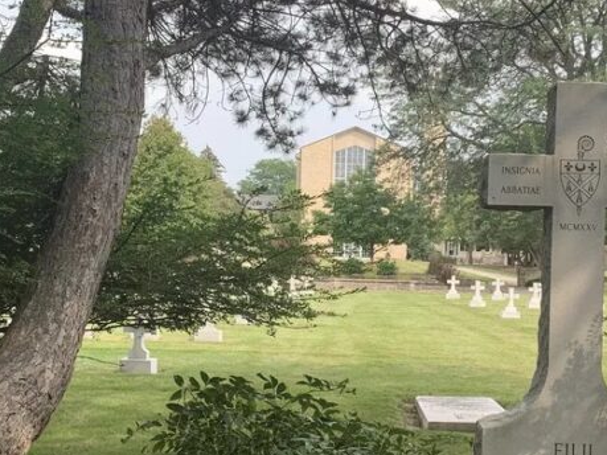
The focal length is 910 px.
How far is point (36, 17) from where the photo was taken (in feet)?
16.9

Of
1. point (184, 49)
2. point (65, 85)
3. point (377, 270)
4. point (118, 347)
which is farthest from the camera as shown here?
point (377, 270)

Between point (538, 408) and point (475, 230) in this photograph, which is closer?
point (538, 408)

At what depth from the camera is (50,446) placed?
26.6ft

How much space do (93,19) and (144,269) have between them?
1523 mm

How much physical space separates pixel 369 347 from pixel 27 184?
1207 centimetres

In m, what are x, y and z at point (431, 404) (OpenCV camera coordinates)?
(1.37, 1.89, 9.66)

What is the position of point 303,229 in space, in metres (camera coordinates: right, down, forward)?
(0.00, 0.02, 6.45)

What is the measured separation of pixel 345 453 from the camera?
4.89 meters

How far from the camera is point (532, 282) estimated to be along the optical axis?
36.5 meters

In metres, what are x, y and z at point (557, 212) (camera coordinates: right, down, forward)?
(1.47, -0.09, 5.22)

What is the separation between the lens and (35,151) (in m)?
4.59

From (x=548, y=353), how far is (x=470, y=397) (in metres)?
5.29

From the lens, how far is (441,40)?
7885mm

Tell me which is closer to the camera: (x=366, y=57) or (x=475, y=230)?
(x=366, y=57)

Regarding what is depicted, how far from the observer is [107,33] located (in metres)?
5.19

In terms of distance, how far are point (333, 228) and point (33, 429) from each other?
320 cm

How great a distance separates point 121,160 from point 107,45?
0.65 meters

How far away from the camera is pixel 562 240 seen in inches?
204

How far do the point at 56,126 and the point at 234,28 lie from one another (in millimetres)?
3007

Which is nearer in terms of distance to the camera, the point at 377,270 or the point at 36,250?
the point at 36,250

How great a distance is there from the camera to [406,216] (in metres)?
39.5

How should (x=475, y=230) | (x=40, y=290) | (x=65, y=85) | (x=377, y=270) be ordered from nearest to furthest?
(x=40, y=290) → (x=65, y=85) → (x=475, y=230) → (x=377, y=270)
